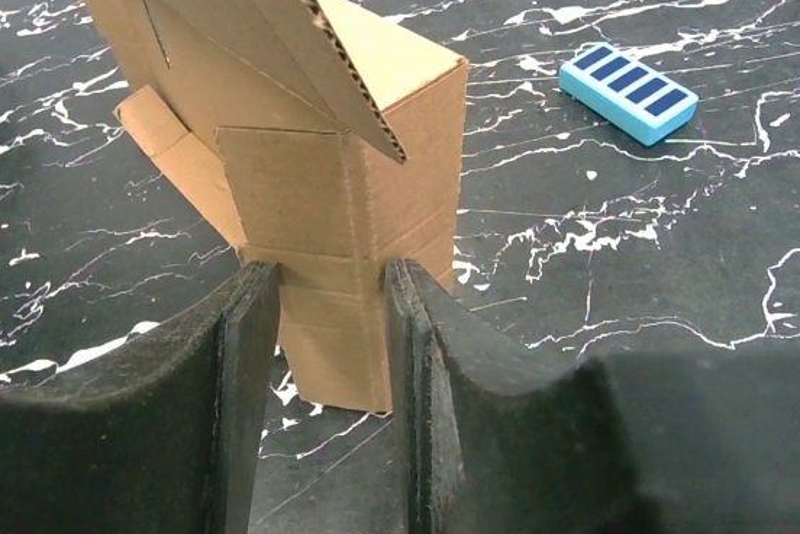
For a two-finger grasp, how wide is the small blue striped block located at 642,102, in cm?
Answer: 3.2 centimetres
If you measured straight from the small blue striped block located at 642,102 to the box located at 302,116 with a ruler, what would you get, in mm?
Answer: 202 millimetres
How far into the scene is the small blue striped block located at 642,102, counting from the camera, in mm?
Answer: 257 millimetres
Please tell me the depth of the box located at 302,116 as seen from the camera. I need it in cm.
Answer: 11.6 centimetres
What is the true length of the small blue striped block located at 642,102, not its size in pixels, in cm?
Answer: 6.0 centimetres
